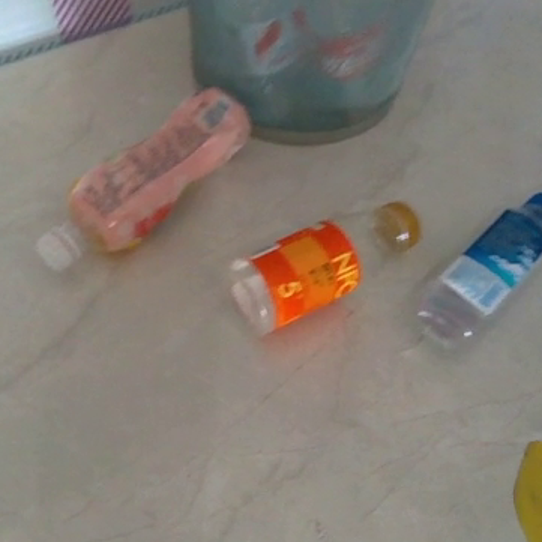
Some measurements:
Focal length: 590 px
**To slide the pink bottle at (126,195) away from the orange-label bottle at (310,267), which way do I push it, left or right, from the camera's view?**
left

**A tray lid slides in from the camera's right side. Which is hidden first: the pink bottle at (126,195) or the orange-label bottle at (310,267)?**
the orange-label bottle

